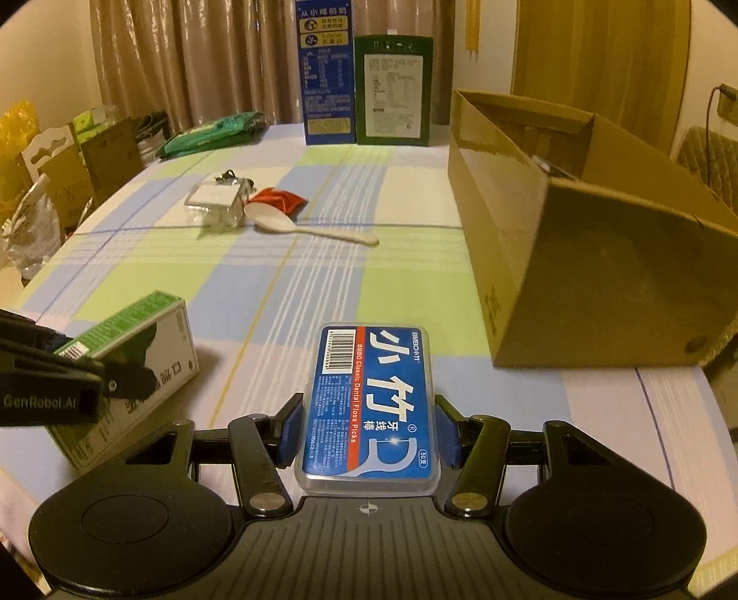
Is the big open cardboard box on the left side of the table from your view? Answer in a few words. No, it's on the right.
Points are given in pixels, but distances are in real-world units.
From the spot at pixel column 474, row 257, how far is the spot at pixel column 305, row 321? Reply in plain English. The straight-line distance between the spot at pixel column 474, row 257 and the spot at pixel column 305, row 321 is 15.4 cm.
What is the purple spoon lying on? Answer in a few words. The spoon is cream, not purple; it's on the tablecloth.
Is distance camera to the cardboard box at pixel column 586, row 240 smaller than 30 cm? (Y/N) Y
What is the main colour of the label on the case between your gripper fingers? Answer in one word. Blue
How much more remote from the camera is the spot at pixel column 474, row 257 than the floss pick case at pixel column 371, row 406? Reply in plain English. Taking the floss pick case at pixel column 371, row 406 as the reference, the spot at pixel column 474, row 257 is farther away by 16.4 cm.
